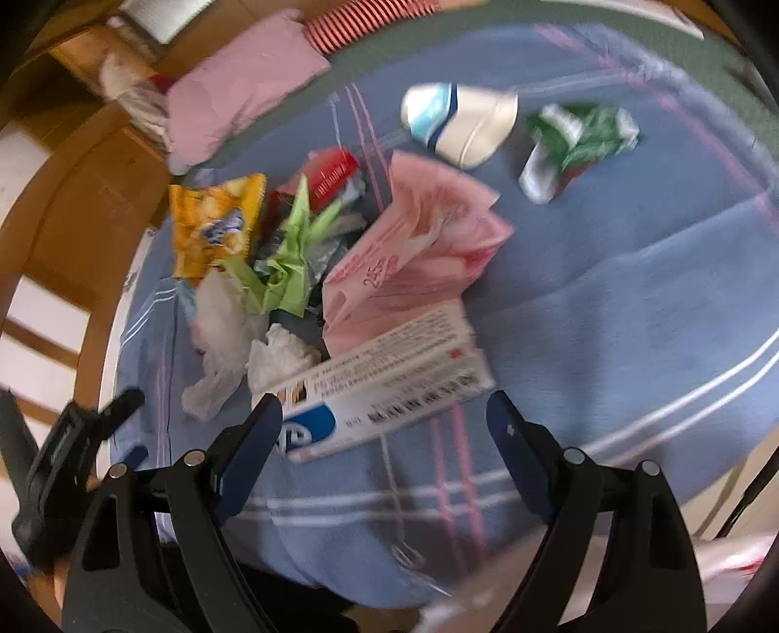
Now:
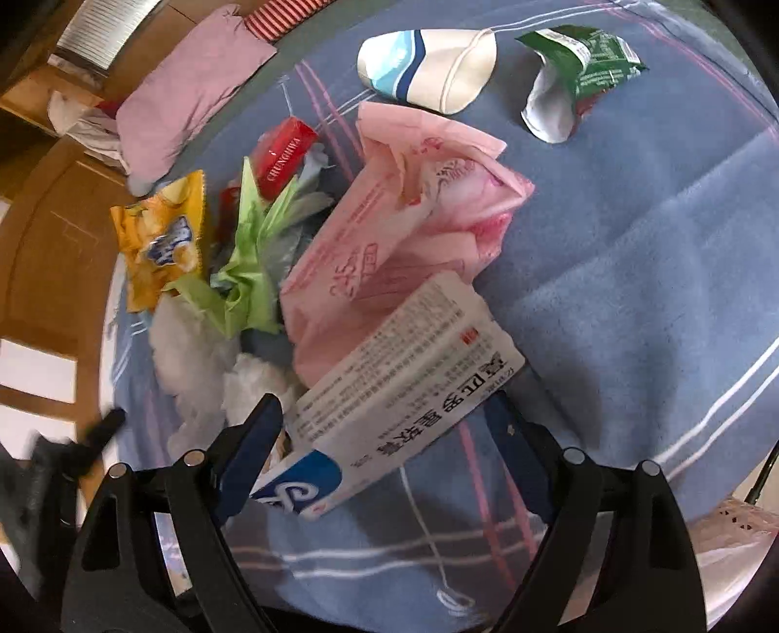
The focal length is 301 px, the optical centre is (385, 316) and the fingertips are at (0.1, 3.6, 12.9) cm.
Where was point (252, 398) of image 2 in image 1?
[275, 360]
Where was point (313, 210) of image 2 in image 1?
[351, 228]
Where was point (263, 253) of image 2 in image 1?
[306, 252]
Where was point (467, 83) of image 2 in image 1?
[485, 142]
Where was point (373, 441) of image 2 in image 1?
[367, 408]
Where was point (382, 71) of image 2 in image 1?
[420, 120]
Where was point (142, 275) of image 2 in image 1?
[195, 249]
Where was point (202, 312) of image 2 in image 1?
[244, 288]
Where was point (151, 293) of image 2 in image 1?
[198, 265]
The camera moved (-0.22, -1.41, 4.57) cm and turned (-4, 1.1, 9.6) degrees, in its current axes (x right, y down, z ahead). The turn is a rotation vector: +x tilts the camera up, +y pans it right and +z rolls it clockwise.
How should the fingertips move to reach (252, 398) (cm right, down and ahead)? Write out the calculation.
Same point in image 1: (275, 360)
Lens distortion: too large to triangulate
Depth ≈ 13.4 cm
Right of the camera ≈ -6.6 cm
Down from the camera ≈ 4.0 cm
Offset = (right, down, depth) - fingertips = (-6.6, 4.0, 13.4) - (0.1, 3.6, 12.9) = (-6.7, 0.4, 0.5) cm
Would the fingertips close on that exact spot? no
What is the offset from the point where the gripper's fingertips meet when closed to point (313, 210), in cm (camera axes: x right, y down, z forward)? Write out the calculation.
Same point in image 1: (351, 228)
Lens distortion: too large to triangulate
Depth ≈ 13.5 cm
Right of the camera ≈ -3.5 cm
Down from the camera ≈ -5.1 cm
Offset = (right, down, depth) - fingertips = (-3.5, -5.1, 13.5) - (0.1, 3.6, 12.9) = (-3.6, -8.7, 0.6) cm
Would the fingertips close on that exact spot? no
